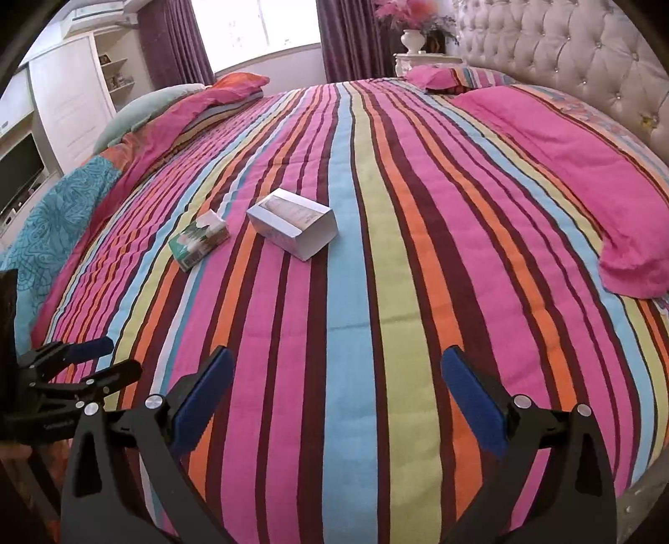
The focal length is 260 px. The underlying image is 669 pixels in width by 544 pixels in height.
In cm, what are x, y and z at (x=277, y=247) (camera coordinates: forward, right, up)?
(24.6, -6.0, 2.7)

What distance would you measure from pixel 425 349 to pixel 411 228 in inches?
4.75

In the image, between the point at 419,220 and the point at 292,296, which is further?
the point at 419,220

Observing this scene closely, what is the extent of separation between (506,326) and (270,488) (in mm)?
191

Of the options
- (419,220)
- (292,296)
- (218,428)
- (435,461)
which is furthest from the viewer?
(419,220)

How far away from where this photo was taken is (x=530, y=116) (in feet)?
1.102

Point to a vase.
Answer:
(414, 42)

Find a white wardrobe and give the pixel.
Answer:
(71,96)

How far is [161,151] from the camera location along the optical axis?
1.883ft

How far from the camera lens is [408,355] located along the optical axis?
158 mm

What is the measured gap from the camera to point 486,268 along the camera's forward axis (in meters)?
0.189

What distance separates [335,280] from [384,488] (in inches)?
6.15

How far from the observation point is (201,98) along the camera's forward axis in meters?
0.687

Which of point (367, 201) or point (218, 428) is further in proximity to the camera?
point (367, 201)

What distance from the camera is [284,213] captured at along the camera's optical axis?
227 mm

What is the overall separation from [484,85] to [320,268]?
36.00 inches

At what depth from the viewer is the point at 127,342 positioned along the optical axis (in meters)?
0.196

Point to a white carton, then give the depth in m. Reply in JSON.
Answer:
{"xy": [293, 228], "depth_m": 0.209}

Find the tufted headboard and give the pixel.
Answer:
(586, 55)

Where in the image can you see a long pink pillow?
[586, 168]

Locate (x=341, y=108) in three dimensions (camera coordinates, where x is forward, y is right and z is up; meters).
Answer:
(0.592, 0.007, 0.455)

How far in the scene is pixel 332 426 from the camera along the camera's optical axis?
13.5cm
